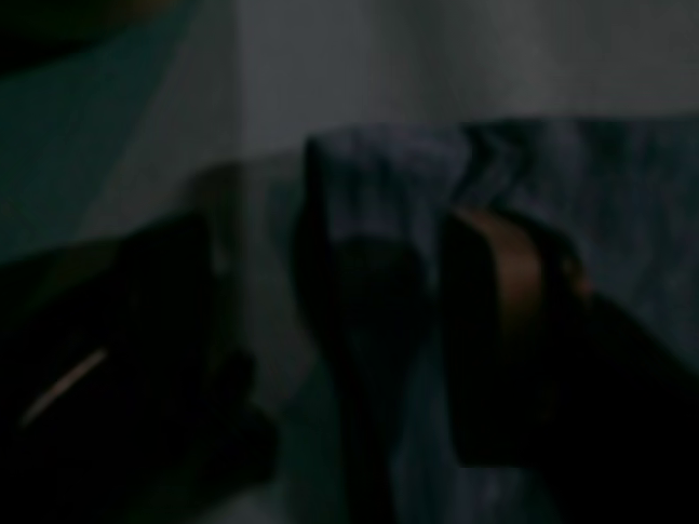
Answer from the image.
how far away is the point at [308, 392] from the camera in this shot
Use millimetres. 120 millimetres
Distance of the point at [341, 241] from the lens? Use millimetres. 121 millimetres
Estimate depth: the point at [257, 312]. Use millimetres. 120 millimetres
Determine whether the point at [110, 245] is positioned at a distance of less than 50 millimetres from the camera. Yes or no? No
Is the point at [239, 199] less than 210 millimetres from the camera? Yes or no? Yes
